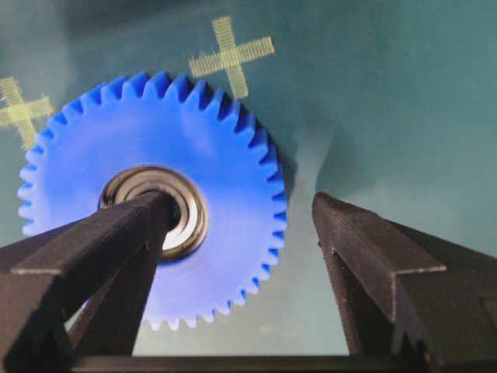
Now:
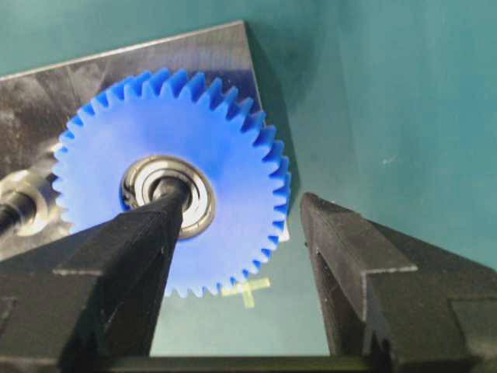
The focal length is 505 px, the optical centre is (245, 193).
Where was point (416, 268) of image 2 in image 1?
on the gripper
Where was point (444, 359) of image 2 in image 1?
on the gripper
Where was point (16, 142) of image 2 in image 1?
out of view
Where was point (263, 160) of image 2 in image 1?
moved
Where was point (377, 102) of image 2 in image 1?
out of view
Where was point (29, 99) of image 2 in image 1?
out of view
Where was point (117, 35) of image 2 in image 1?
out of view
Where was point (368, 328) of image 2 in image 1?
on the gripper
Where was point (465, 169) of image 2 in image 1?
out of view
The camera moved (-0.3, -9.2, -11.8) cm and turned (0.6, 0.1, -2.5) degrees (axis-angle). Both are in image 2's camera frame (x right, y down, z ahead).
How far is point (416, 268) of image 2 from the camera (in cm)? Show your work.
In image 1: it moves with the camera, so can't triangulate
Estimated depth ~ 9.2 cm
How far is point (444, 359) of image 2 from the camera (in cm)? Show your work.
In image 1: it moves with the camera, so can't triangulate
Estimated depth ~ 7.9 cm
